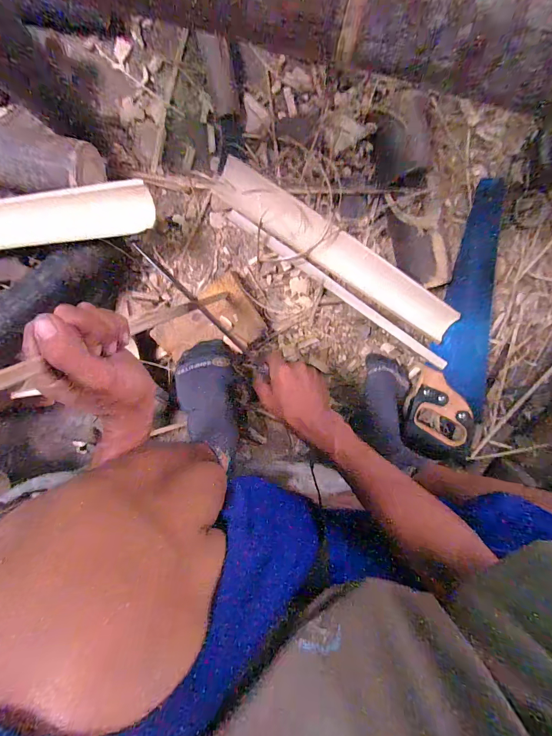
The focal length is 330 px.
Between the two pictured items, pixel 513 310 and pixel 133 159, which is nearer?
pixel 133 159

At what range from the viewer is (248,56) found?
19.63 inches

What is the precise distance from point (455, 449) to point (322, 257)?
399mm

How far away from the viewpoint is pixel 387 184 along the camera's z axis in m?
0.531

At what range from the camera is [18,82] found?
0.480 meters

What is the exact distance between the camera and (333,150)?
0.510 m

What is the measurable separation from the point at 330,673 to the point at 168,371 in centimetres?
47.0

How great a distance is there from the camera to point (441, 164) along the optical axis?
0.533 meters

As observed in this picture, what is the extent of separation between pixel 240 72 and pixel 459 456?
27.87 inches

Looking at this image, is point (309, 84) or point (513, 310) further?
point (513, 310)

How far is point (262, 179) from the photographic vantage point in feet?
1.668

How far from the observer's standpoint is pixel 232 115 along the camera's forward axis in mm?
513

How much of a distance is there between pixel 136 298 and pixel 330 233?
33.3 cm

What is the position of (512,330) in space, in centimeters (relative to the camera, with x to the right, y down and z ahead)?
(40.7, -6.4, 57.4)

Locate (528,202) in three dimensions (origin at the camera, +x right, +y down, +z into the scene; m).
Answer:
(0.422, -0.275, 0.556)

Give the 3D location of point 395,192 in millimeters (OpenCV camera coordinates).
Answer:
(191, -279, 532)

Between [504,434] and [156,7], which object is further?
[504,434]

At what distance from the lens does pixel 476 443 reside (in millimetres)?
593

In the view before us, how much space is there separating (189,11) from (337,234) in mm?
378

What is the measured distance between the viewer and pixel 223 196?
528 millimetres

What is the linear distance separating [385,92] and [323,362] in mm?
417
